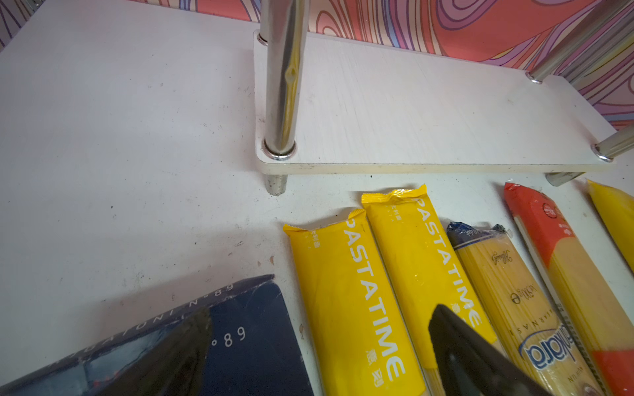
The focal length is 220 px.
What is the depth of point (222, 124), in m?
0.282
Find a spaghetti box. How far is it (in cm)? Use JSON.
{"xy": [254, 362], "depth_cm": 12.6}
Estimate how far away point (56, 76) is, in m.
0.264
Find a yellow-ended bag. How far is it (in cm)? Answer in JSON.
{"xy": [366, 356], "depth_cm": 17.1}
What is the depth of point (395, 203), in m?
0.254
